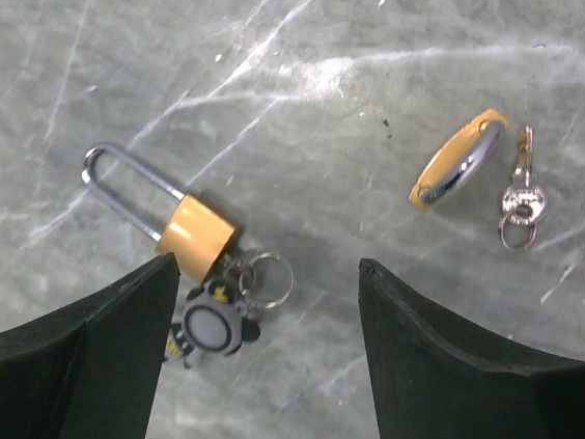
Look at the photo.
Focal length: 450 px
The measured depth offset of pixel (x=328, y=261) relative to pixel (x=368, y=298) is 5.6 cm.
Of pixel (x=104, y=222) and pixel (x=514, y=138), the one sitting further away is pixel (x=104, y=222).
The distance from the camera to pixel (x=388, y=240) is 17.7 cm.
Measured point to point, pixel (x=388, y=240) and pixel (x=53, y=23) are 17.5 cm apart.
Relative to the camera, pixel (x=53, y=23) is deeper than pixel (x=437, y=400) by 12.4 cm.
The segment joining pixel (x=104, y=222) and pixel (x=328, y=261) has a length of 10.6 cm.
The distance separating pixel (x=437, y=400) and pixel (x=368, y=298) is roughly 5.6 cm.
